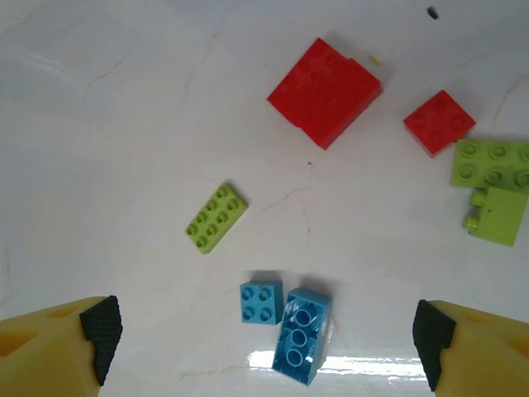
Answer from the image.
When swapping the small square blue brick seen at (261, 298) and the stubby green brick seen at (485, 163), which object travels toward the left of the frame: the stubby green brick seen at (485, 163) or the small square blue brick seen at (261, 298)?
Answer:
the stubby green brick
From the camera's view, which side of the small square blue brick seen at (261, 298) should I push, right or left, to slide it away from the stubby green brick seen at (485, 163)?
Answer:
right
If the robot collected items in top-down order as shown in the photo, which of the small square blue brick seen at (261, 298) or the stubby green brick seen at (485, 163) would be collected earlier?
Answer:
the stubby green brick
